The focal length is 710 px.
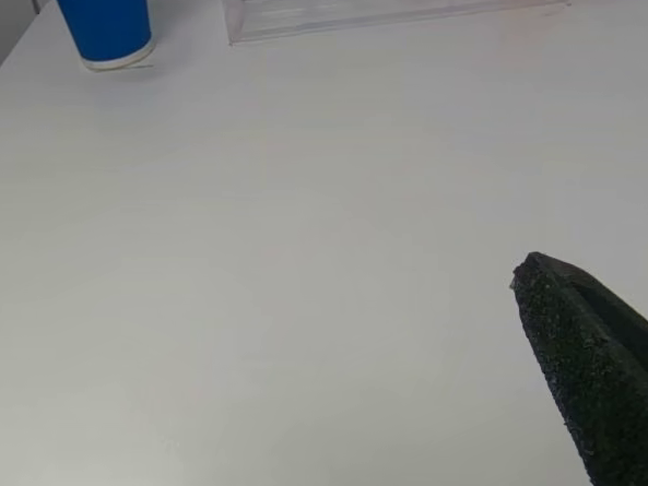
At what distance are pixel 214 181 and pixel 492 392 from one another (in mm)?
201

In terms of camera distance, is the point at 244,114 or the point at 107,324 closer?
the point at 107,324

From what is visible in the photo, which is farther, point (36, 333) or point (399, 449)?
point (36, 333)

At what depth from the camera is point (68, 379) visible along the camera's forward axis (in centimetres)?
29.4

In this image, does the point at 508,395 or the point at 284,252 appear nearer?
the point at 508,395

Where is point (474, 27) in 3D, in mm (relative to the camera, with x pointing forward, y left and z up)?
(526, -100, 147)

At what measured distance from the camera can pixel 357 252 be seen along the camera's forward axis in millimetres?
347

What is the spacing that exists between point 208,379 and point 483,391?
4.25 inches

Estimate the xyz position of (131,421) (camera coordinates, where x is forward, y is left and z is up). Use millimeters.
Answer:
(275, 78, -73)

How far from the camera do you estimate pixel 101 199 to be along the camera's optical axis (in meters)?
0.402

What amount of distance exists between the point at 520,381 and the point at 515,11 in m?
0.340

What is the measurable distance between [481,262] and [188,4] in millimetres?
415

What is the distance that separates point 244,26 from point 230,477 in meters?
0.395

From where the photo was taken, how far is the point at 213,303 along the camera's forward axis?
0.326 metres

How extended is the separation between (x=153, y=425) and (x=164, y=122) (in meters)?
0.249

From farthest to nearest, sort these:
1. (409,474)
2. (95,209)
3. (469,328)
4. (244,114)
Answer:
(244,114)
(95,209)
(469,328)
(409,474)

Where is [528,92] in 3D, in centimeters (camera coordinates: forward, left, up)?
(45.0, -11.6, 8.7)

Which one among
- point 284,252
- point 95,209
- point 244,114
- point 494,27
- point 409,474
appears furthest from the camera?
point 494,27

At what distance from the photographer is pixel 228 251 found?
1.163ft

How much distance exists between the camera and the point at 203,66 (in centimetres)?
52.9

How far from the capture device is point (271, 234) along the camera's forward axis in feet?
1.190

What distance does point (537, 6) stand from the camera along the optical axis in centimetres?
54.3

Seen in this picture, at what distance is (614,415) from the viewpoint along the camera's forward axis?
0.332 feet
